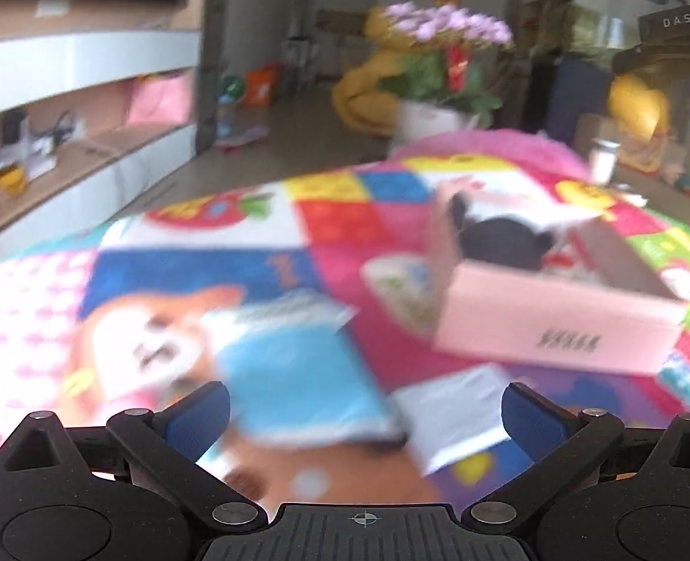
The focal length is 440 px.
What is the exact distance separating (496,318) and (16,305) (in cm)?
34.3

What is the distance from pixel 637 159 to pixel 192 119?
2248mm

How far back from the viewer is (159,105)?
6.229 feet

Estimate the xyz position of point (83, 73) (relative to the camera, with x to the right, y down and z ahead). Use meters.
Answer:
(-0.884, -0.689, 1.164)

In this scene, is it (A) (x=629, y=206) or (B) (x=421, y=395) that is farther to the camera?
(A) (x=629, y=206)

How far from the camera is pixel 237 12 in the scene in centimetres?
309.8

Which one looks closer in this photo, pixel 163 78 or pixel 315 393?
pixel 315 393

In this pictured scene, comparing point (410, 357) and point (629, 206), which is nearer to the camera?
point (410, 357)

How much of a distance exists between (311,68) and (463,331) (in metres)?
5.447

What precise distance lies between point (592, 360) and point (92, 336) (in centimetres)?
34.9

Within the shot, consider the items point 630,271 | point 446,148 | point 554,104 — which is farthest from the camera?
point 554,104

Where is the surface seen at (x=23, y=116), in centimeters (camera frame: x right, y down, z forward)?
(-116.0, -58.3, 117.9)

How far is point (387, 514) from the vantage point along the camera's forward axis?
61 millimetres

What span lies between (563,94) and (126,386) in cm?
236.5

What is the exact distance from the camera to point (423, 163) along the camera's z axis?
25.31 inches

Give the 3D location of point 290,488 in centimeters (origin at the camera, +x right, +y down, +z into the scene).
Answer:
(-2.6, 9.7, 18.8)

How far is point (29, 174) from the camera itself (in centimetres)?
116.0

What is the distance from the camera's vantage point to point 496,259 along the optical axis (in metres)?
0.321

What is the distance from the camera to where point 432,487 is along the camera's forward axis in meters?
0.196

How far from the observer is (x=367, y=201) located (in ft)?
1.649

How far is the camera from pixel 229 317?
238 mm

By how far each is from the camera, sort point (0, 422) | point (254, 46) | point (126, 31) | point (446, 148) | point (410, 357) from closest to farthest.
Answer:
1. point (0, 422)
2. point (410, 357)
3. point (446, 148)
4. point (126, 31)
5. point (254, 46)

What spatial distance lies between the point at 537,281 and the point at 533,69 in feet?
8.389
